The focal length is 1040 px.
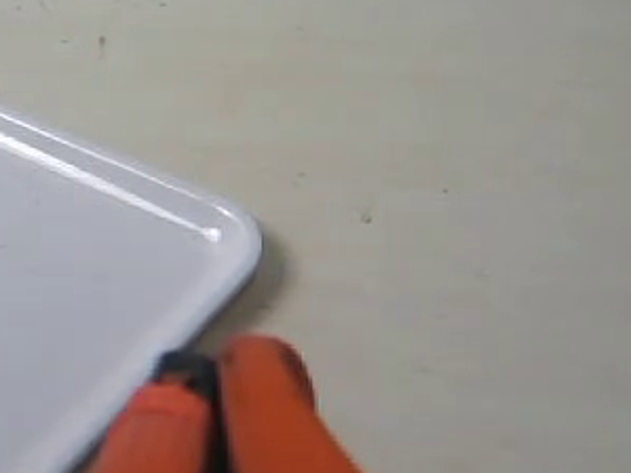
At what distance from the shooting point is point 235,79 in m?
0.49

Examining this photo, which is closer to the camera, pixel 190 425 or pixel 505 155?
pixel 190 425

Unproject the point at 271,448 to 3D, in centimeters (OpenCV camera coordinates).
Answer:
(-0.4, 1.8, 9.2)

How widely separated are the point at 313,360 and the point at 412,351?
0.04 m

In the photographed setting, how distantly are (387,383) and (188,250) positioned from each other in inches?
3.57

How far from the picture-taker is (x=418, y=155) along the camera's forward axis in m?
0.46

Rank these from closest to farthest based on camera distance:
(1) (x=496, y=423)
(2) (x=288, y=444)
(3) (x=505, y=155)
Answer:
(2) (x=288, y=444)
(1) (x=496, y=423)
(3) (x=505, y=155)

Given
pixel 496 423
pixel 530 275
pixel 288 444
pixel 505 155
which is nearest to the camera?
pixel 288 444

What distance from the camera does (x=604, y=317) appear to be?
0.39 meters

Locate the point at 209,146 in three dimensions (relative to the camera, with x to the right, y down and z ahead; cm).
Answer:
(-4.5, -3.9, 44.5)

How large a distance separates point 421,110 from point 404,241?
0.309 ft

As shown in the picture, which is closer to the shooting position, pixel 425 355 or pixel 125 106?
pixel 425 355

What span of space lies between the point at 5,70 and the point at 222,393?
1.351 feet

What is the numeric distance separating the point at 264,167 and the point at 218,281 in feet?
0.26

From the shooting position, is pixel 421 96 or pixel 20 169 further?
pixel 421 96

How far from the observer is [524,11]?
0.56 meters

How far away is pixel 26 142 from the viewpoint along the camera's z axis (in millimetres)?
427

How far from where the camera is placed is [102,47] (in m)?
0.50

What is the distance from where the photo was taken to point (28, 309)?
35.9 centimetres

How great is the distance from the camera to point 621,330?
388 millimetres

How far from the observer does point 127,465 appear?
0.09 metres

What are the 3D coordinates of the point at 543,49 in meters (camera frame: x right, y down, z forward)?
(0.114, -0.095, 0.535)

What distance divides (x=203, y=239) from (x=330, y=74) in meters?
0.14
